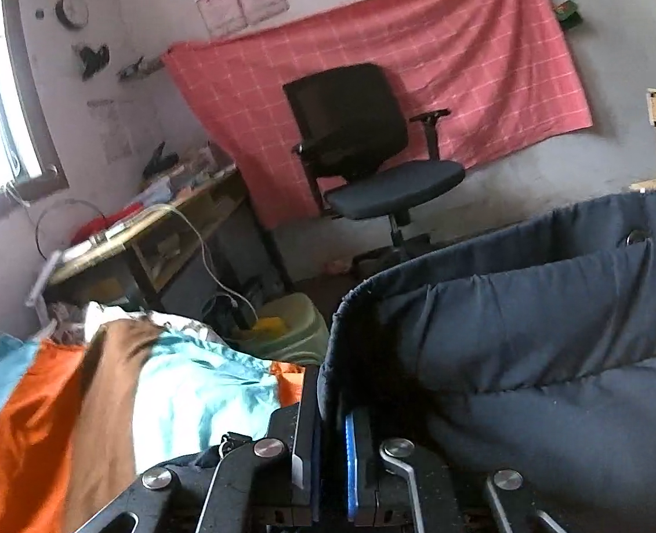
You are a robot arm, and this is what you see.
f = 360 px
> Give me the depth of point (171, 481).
58 millimetres
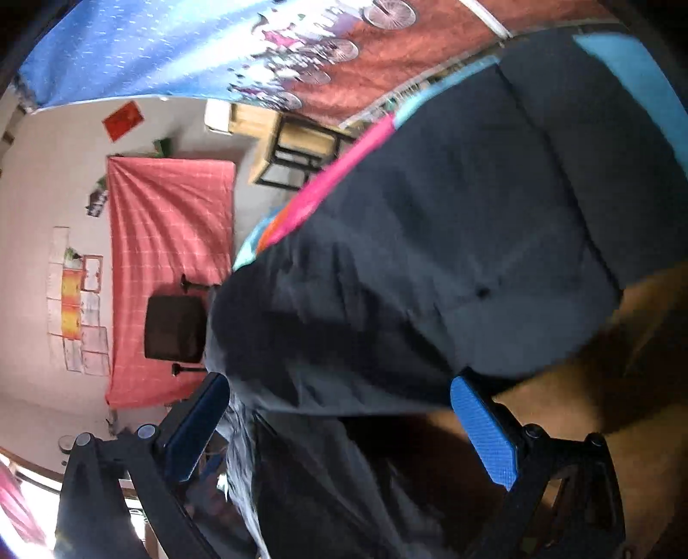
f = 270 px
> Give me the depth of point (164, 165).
1497 millimetres
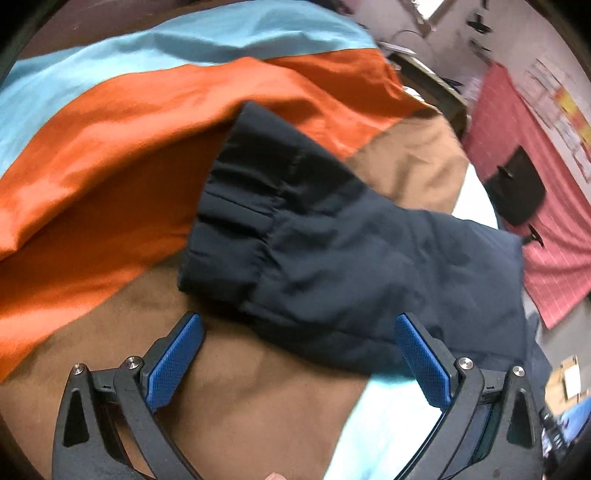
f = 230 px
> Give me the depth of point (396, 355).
131 millimetres
